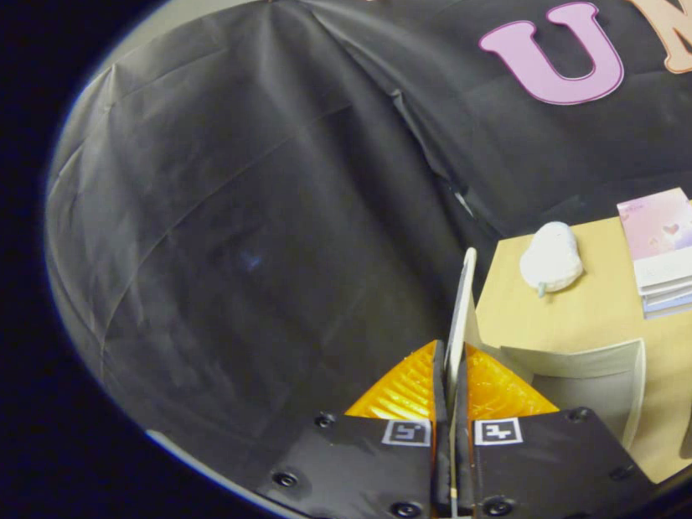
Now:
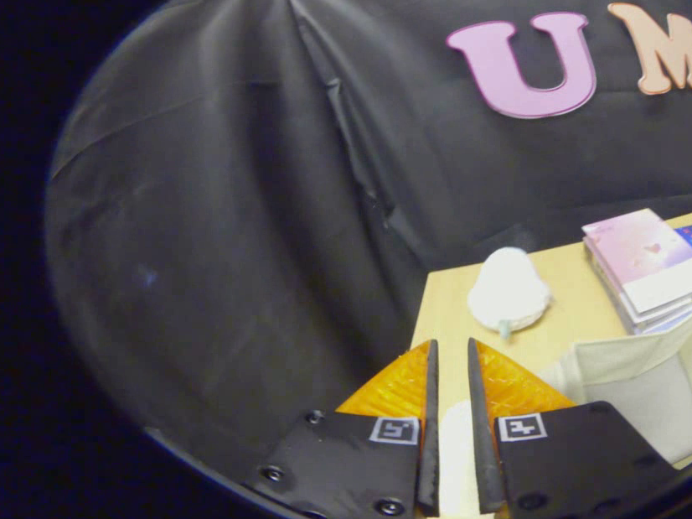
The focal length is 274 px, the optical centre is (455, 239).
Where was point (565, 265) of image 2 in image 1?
[606, 235]
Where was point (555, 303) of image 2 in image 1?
[592, 269]
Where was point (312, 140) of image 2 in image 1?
[389, 146]
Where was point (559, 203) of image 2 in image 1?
[611, 176]
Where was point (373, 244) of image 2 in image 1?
[453, 220]
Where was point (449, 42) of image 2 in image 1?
[482, 46]
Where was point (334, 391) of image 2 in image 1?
[420, 336]
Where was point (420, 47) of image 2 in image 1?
[460, 52]
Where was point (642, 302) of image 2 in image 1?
[645, 278]
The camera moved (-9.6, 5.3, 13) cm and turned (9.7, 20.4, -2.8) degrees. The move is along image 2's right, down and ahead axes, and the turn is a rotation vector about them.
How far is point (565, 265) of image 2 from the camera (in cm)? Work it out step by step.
Match in image 1: (606, 235)
Lens distortion: too large to triangulate
Depth ≈ 53.8 cm
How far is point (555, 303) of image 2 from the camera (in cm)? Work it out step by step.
Match in image 1: (592, 269)
Lens distortion: too large to triangulate
Depth ≈ 47.0 cm
